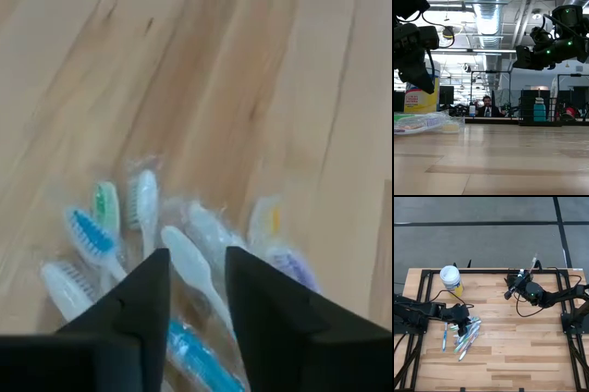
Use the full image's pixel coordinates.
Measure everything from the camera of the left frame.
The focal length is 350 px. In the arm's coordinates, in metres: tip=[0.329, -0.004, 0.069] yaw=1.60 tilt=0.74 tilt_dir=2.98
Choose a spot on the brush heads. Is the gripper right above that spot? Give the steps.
Brush heads: pixel (147, 201)
Going straight down, the gripper lands at: (164, 291)
Offset right in the image ≈ -0.011 m
Offset up in the image ≈ 0.043 m
Image right, in the arm's axes = (cos(yaw), sin(yaw)) = (cos(1.60), sin(1.60)) = (-0.029, 1.000)
Image up, in the arm's axes = (-sin(yaw), cos(yaw)) = (-1.000, -0.029)
Move = offset right * image right + offset up * image up = -0.011 * (-0.029, 1.000) + 0.043 * (-1.000, -0.029) = (-0.043, -0.012) m
Goal = tip + move = (0.329, -0.004) + (-0.043, -0.012) = (0.286, -0.016) m
Distance to move = sqrt((-0.043)^2 + (-0.012)^2) = 0.045 m
Lined up (within 0.02 m)? 0.045 >= 0.02, so no
